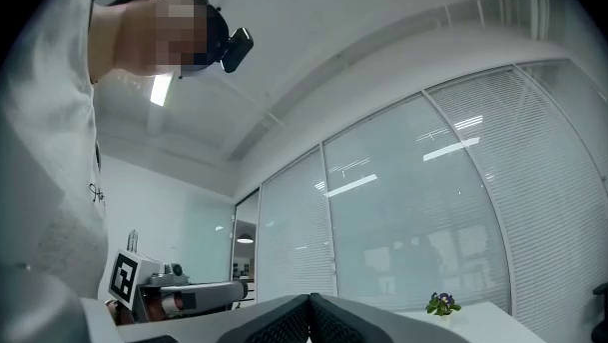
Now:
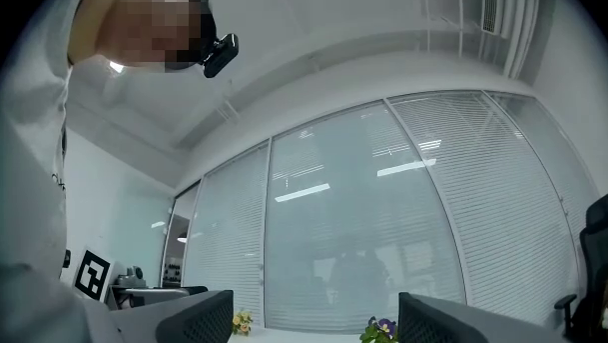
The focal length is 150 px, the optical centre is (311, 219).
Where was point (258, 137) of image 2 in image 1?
[307, 143]
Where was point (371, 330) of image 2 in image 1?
[434, 302]
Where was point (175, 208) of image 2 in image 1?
[237, 215]
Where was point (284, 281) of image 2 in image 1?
[353, 270]
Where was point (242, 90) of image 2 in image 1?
[279, 99]
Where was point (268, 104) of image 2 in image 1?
[307, 109]
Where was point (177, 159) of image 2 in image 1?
[229, 171]
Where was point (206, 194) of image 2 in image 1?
[267, 200]
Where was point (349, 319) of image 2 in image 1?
[409, 300]
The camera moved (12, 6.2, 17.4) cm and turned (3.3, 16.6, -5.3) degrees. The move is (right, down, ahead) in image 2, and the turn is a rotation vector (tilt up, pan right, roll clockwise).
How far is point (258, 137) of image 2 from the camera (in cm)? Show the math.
In image 1: (307, 143)
Lens distortion: too large to triangulate
Estimated depth ≈ 141.3 cm
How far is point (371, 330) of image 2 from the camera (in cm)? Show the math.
In image 1: (434, 302)
Lens distortion: too large to triangulate
Estimated depth ≈ 35.2 cm
